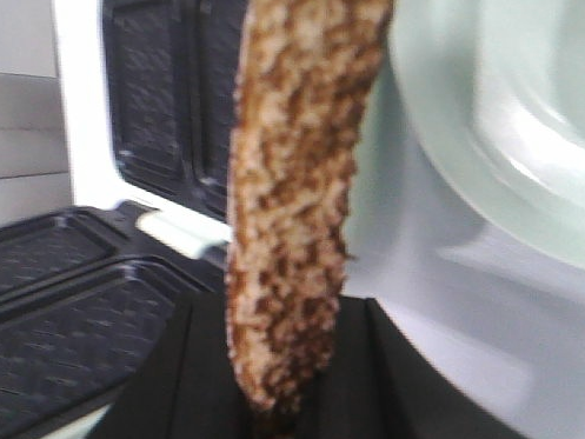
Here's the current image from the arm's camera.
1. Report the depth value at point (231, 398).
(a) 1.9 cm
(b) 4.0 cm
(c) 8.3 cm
(c)
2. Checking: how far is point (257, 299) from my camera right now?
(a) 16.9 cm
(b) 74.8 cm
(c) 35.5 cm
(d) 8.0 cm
(d)
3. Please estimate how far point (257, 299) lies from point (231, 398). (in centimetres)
1.5 cm.
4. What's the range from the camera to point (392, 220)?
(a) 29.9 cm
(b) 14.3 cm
(a)
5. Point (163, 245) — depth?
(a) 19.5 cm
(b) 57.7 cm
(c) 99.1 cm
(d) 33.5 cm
(d)
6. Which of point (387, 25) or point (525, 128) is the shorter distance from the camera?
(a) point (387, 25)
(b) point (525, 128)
(a)
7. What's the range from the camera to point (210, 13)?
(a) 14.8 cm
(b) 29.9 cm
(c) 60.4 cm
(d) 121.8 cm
(b)
